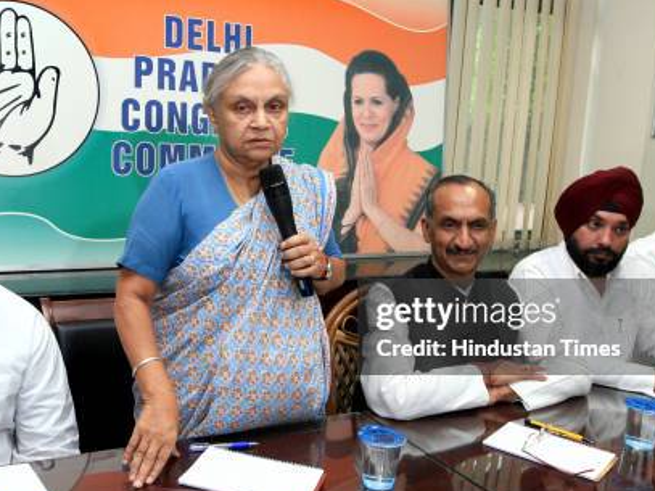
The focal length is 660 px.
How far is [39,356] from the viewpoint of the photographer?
4.78 ft

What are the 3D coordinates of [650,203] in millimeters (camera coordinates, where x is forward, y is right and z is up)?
(3838, 1779, 233)

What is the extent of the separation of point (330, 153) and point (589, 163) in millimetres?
1736

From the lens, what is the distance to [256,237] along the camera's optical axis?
4.62ft

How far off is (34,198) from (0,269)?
0.94 feet

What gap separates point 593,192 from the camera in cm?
215

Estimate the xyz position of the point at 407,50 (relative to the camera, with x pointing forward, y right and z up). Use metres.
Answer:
(3.20, 0.38, 0.93)

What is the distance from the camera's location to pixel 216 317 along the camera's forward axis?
4.56ft

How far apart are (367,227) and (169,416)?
2083 mm

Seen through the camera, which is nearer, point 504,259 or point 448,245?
point 448,245

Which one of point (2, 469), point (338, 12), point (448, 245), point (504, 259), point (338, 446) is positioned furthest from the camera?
point (504, 259)

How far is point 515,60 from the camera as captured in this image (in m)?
3.60

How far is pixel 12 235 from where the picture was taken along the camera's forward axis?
2.34 meters

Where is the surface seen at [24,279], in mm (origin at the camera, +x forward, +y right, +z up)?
(2336, -1103, -124)

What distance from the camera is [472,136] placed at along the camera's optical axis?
349 cm

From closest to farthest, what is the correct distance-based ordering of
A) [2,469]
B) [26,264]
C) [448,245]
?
[2,469] < [448,245] < [26,264]

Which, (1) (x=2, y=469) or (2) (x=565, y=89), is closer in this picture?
(1) (x=2, y=469)

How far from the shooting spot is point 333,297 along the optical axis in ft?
9.07

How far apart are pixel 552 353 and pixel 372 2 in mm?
1885

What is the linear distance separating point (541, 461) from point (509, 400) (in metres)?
0.33

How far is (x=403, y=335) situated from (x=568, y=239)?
84 centimetres

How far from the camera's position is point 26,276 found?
93.4 inches
